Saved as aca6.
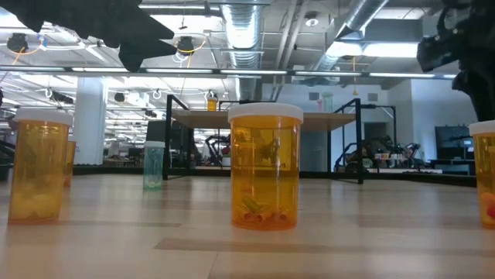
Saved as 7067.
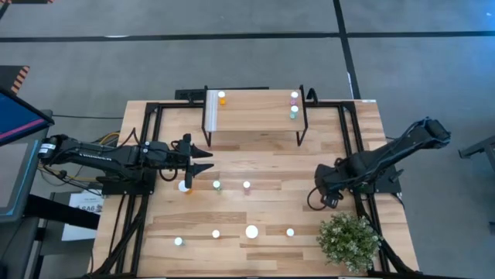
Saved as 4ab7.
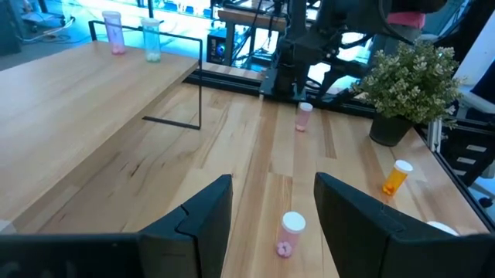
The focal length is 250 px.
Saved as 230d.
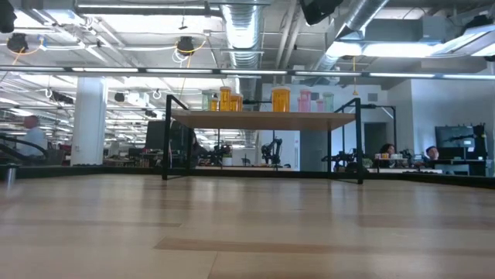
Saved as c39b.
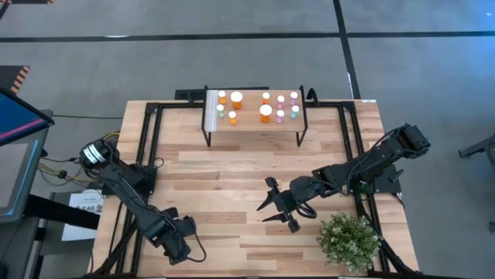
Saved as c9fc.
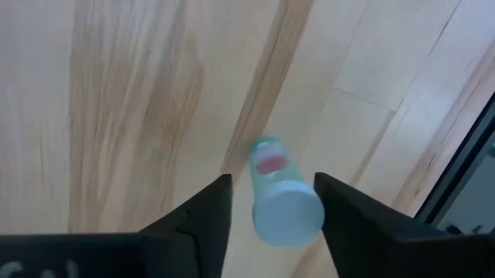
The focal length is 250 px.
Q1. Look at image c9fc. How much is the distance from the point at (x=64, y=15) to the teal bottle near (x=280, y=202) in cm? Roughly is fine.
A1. 13 centimetres

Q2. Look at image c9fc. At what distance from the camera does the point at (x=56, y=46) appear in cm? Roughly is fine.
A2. 12 centimetres

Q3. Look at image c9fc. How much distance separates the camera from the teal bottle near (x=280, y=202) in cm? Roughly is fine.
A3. 9 centimetres

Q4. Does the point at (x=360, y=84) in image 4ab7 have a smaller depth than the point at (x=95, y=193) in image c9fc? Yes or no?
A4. no

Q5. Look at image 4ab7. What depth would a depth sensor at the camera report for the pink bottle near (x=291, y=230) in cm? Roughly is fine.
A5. 28 centimetres

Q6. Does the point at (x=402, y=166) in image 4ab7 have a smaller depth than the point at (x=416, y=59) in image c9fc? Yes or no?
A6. no

